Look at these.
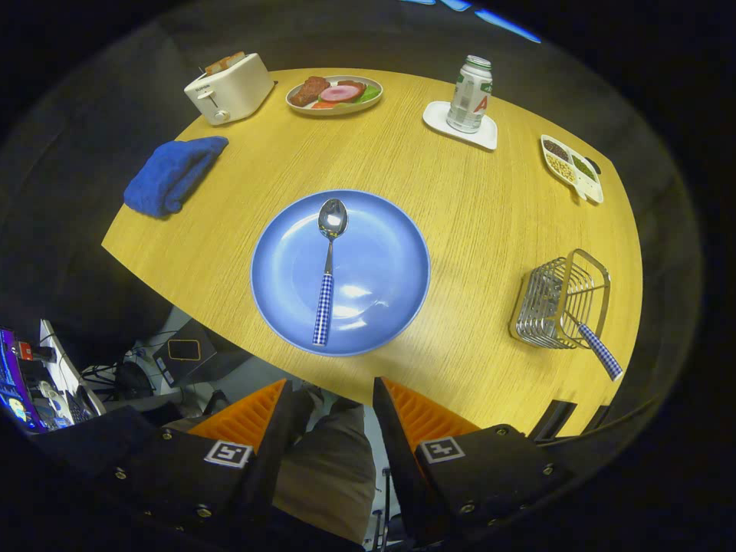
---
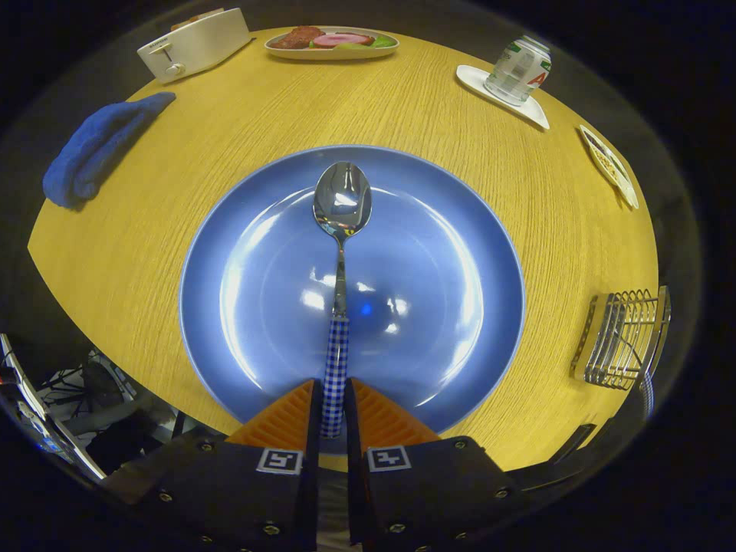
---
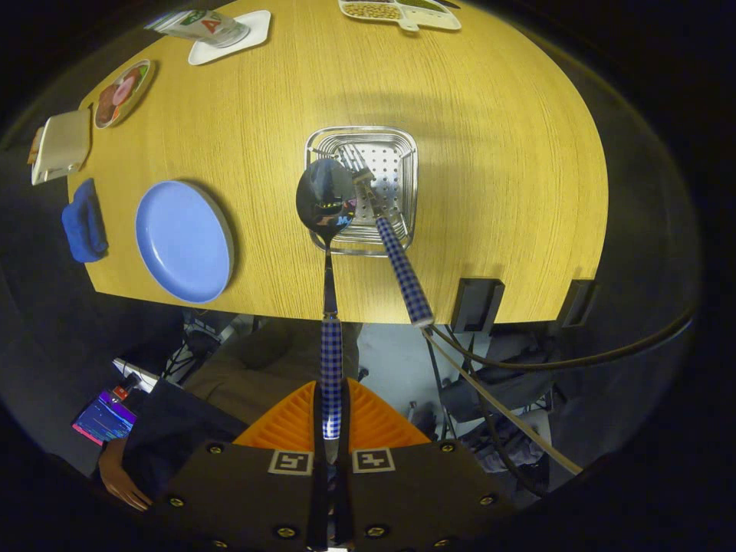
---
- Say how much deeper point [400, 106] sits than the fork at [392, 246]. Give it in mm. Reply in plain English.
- Just about 45 mm.
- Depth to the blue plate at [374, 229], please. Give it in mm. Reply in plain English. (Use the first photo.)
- About 302 mm.
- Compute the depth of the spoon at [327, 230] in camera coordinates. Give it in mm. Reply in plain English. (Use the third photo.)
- It's roughly 142 mm from the lens.
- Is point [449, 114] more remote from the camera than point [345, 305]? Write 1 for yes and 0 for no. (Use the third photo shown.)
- 0
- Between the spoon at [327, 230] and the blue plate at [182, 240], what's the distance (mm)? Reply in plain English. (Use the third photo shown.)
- That's roughly 299 mm.
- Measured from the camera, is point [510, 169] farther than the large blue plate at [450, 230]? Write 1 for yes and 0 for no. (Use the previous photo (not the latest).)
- 1
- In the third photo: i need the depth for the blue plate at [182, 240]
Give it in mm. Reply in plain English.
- 300 mm from the camera.
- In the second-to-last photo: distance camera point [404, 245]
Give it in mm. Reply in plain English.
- It's roughly 158 mm from the lens.
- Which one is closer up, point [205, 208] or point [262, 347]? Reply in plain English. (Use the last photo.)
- I'd say point [205, 208].
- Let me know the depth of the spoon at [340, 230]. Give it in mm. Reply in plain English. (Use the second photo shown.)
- Depth: 147 mm.
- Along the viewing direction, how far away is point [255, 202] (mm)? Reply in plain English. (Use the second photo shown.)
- The depth is 135 mm.
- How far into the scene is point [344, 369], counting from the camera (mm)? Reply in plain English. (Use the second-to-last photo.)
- 130 mm.
